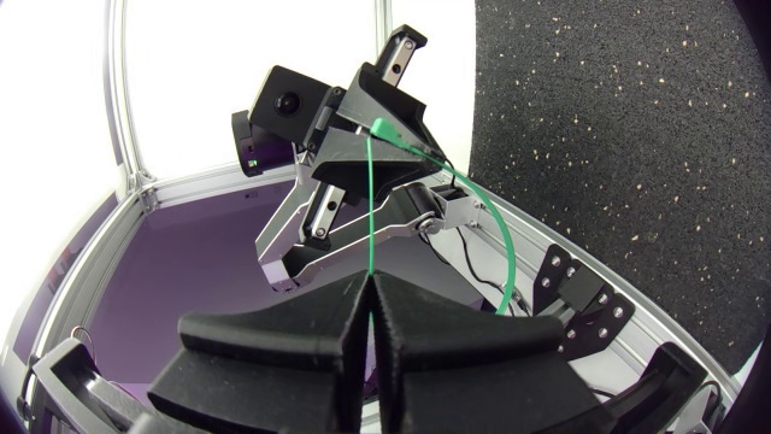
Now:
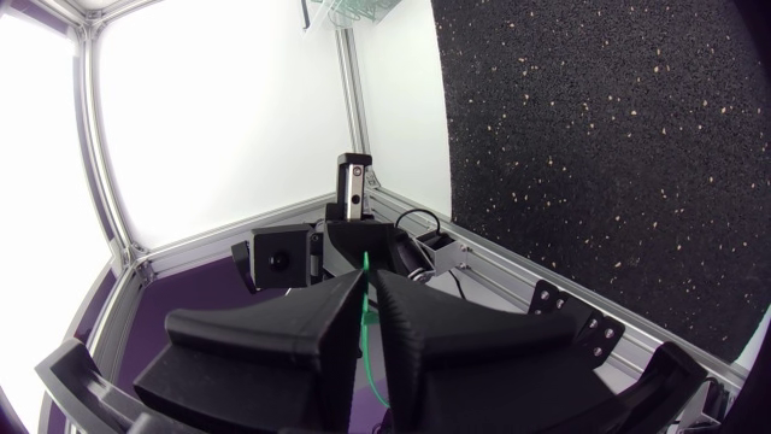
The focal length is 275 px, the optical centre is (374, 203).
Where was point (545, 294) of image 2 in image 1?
[556, 260]
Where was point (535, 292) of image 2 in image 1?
[546, 257]
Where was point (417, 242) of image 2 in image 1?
[430, 191]
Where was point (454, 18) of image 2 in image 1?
out of view
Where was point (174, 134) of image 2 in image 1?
[198, 64]
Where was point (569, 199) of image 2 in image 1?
[591, 161]
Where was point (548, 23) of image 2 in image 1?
out of view
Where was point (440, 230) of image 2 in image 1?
[455, 184]
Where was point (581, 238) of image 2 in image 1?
[600, 204]
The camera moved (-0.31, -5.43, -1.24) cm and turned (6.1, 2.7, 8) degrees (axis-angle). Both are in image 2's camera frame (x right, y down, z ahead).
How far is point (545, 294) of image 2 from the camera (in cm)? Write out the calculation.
Same point in image 1: (556, 260)
Lens distortion: too large to triangulate
Depth by eye ≈ 31.6 cm
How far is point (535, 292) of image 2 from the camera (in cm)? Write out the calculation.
Same point in image 1: (546, 257)
Lens distortion: too large to triangulate
Depth by eye ≈ 33.6 cm
